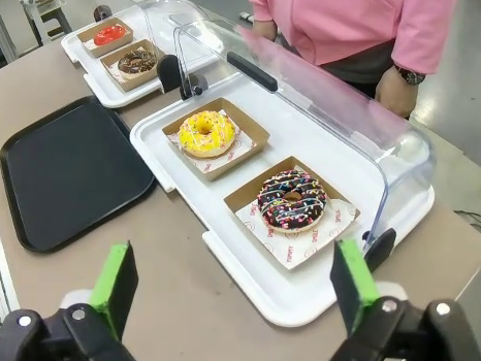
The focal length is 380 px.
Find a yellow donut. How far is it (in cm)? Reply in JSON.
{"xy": [205, 134], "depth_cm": 63.2}
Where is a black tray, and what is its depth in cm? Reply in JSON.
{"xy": [72, 170], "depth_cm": 68.8}
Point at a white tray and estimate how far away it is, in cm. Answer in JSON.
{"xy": [267, 284], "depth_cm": 43.2}
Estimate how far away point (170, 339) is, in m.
0.408
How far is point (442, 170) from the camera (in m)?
1.428
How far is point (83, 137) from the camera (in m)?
0.757
